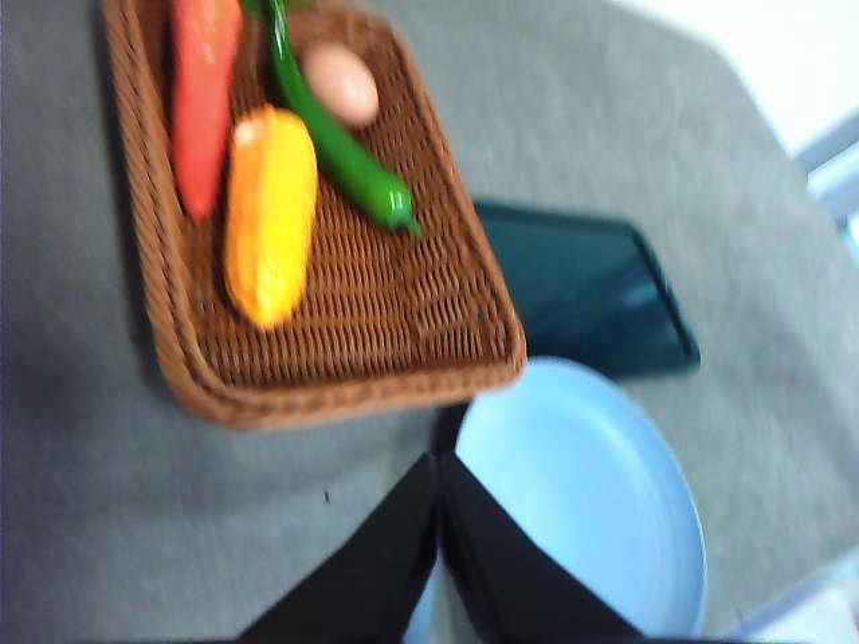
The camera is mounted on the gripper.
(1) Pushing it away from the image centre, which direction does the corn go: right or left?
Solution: left
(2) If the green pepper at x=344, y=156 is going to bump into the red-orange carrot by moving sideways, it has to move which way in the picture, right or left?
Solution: left
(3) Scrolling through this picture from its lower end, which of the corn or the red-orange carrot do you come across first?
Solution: the corn
